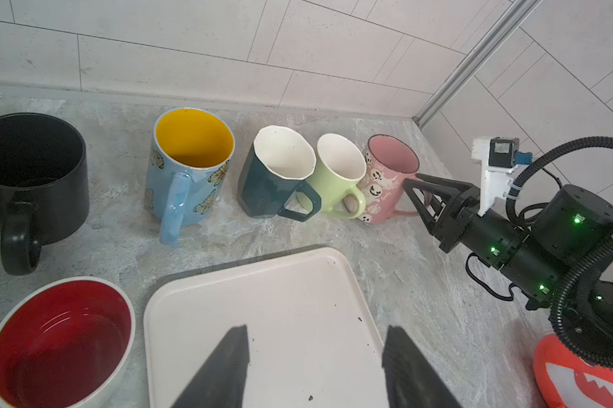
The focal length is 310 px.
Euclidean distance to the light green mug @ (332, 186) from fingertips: 34.6 centimetres
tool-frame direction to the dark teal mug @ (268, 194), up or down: down
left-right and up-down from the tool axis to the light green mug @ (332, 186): right by 2.8 centimetres, then down by 13.6 centimetres
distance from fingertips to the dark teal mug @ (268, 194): 30.1 centimetres
